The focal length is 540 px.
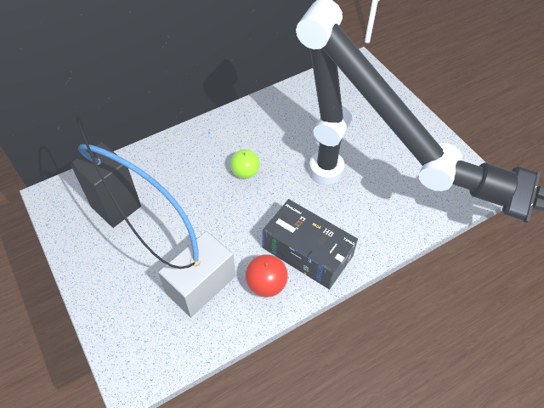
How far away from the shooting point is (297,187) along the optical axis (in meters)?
1.224

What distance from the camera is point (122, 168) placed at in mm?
1062

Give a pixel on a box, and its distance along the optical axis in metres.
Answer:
[308, 243], 1.058 metres

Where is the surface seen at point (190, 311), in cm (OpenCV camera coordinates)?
(-15.5, 20.6, 102.3)

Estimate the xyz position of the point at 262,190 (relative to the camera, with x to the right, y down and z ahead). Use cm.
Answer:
(-2.2, -3.0, 121.8)

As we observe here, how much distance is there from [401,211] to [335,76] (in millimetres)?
355

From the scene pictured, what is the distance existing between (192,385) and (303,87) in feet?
2.609

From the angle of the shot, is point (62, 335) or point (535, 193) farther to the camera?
point (62, 335)

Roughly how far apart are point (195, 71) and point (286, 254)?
0.723m

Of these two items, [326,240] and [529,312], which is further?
[529,312]

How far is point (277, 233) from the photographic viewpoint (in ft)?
3.510

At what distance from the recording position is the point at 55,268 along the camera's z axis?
110.2 cm

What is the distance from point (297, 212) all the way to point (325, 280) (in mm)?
149

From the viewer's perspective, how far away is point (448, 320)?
203.0 cm

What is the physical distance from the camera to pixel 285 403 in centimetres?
185.1

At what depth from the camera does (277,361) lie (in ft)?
6.339

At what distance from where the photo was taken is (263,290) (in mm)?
1020
